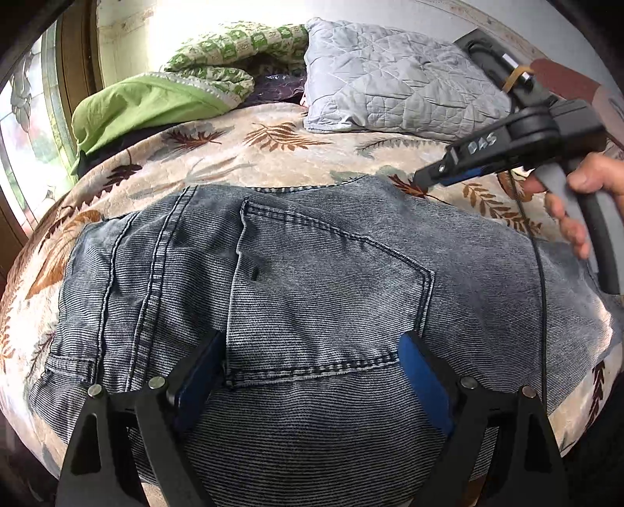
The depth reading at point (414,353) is 9 centimetres.
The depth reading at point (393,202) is 19 centimetres.
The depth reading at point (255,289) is 12 centimetres.
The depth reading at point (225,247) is 13 centimetres.
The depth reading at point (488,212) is 25 centimetres.
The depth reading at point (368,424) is 9 centimetres.
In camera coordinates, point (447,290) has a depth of 14 centimetres.
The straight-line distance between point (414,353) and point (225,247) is 11 centimetres.
